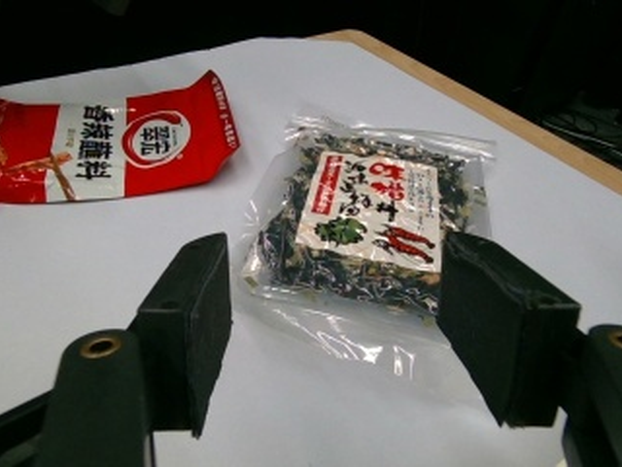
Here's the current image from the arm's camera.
- How far from the camera would you say the spot at [290, 146] is?
- Depth: 15.2 inches.
- Find the distance between the spot at [269, 193] and the camera.
- Depth: 12.6 inches.
- Next: the spot at [39, 146] or the spot at [162, 251], which is closer to the camera?
- Closer: the spot at [162, 251]
- At what distance from the camera does the spot at [558, 148] appear?
- Approximately 17.8 inches.
- what depth is the spot at [230, 360] at
- 9.5 inches or so.
- I want to know how far the spot at [162, 251] is from the spot at [269, 193].
- Roughly 3.5 inches.
- Estimate how far from the lens the spot at [296, 226] is.
- I'd estimate 11.6 inches.
